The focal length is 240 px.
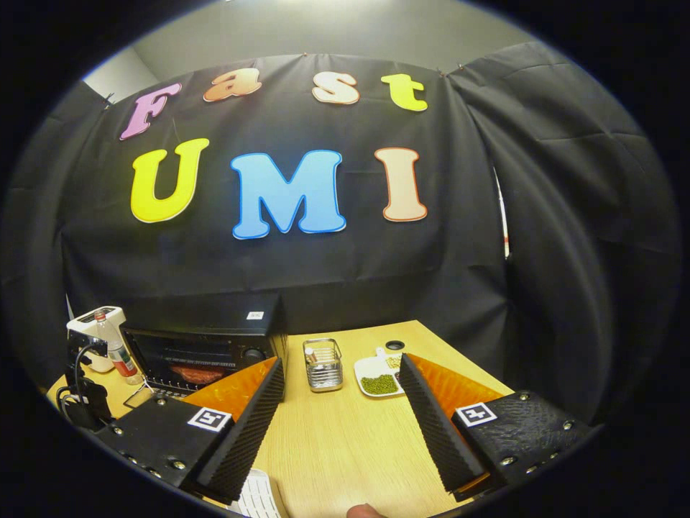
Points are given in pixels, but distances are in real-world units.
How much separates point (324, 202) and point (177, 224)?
47.5 cm

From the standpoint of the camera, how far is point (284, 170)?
63.8cm

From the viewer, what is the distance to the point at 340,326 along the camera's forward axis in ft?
2.270

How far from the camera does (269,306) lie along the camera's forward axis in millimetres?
453

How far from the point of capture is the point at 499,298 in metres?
0.735

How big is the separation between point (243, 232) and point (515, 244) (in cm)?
94.1

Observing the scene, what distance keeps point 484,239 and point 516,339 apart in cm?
46.9

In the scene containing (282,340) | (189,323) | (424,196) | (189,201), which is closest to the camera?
(189,323)

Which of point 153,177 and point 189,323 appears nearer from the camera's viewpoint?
point 189,323

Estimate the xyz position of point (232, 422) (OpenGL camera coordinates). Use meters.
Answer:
(-0.043, -0.071, -0.059)

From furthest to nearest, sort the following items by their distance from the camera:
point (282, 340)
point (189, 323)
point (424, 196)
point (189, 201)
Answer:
1. point (424, 196)
2. point (189, 201)
3. point (282, 340)
4. point (189, 323)

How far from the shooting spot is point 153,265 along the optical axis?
0.567 m

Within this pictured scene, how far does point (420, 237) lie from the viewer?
0.730 meters

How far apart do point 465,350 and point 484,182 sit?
2.413 feet

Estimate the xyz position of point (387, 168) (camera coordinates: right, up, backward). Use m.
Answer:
(0.140, 0.338, -0.701)

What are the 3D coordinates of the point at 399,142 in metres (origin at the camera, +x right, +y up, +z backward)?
(0.199, 0.473, -0.709)

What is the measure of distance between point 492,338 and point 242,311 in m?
0.884

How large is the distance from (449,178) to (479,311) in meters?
0.567

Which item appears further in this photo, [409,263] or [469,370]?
[409,263]

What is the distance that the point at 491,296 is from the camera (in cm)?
74.0

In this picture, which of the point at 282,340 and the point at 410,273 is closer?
the point at 282,340

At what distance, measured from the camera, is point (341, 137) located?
0.668m

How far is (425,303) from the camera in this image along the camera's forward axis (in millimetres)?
743
